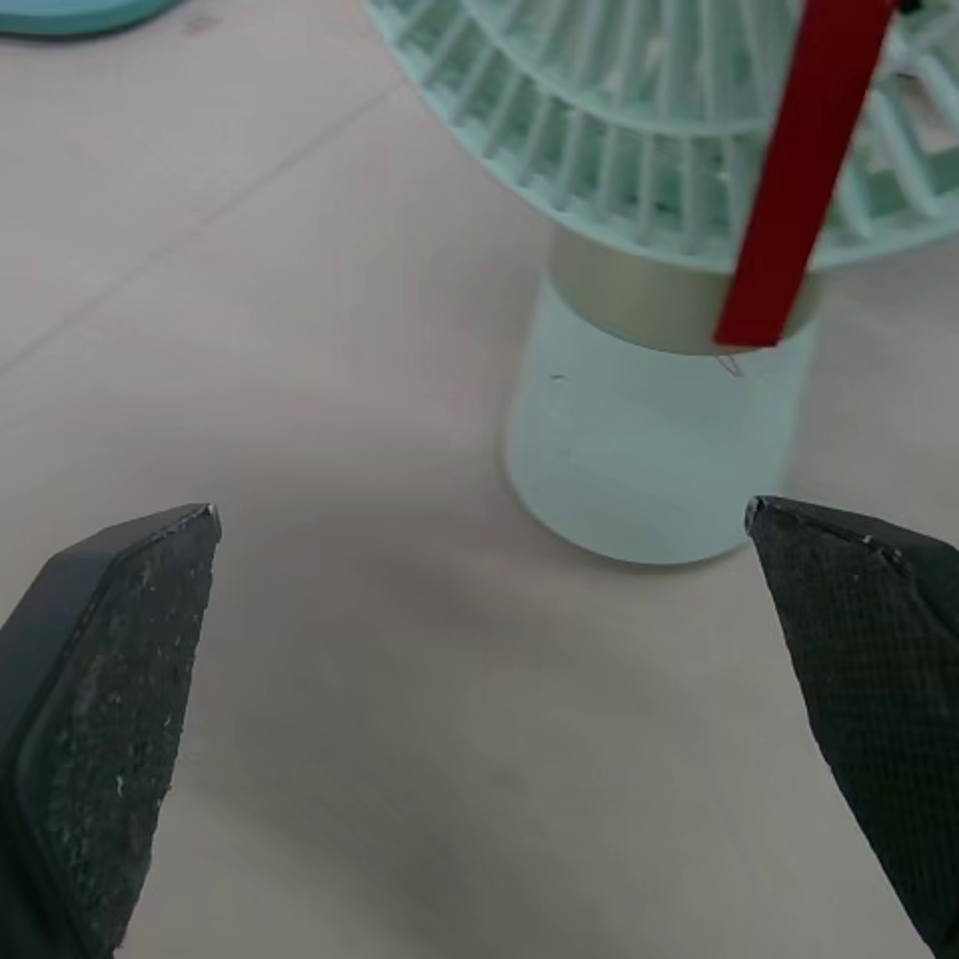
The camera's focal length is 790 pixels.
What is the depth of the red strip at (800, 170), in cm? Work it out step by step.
Physical size ~ 1.1 cm
Endpoints: (763, 158), (835, 182)
Size in pixels = sqrt((835 - 763)**2 + (182 - 158)**2) = 76 px
Distance from the camera = focal length * physical size / size in pixels = 790 * 1.1 / 76 = 11.4 cm
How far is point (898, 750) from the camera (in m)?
0.071
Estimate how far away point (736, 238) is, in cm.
12.8
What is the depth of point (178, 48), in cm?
44.1
